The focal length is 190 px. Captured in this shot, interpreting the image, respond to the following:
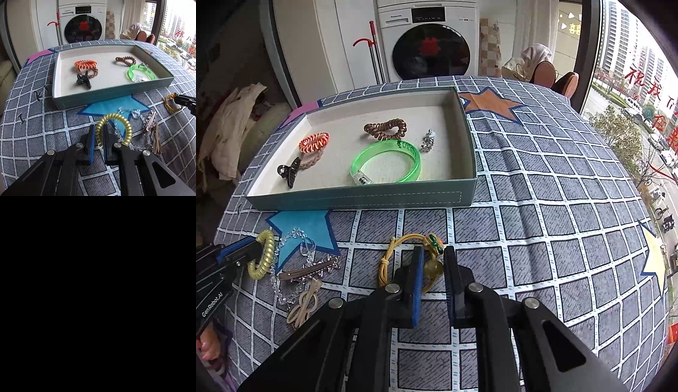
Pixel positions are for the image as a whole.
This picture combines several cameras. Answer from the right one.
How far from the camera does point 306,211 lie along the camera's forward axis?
0.174 meters

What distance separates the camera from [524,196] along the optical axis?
16.7 cm

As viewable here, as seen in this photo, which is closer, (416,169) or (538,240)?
(538,240)

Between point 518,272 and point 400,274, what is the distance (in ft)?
0.308

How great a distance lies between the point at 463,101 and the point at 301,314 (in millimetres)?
370

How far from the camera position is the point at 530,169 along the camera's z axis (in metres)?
0.185

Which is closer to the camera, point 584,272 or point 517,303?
point 517,303

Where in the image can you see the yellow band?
(406, 259)

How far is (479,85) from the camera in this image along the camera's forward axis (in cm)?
33.9

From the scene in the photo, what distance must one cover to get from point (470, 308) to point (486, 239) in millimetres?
86

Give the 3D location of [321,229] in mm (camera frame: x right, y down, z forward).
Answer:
(-110, 24, 161)

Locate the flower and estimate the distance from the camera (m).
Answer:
[434, 241], 0.142 m

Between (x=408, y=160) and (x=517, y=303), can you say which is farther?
(x=408, y=160)

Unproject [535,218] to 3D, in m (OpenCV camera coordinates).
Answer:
(0.095, 0.012, 0.151)

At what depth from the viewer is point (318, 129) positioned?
0.918 feet

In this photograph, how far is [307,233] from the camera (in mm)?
159

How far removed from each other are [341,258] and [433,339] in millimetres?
100

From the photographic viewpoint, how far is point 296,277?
0.120m

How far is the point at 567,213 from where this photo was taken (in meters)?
0.153
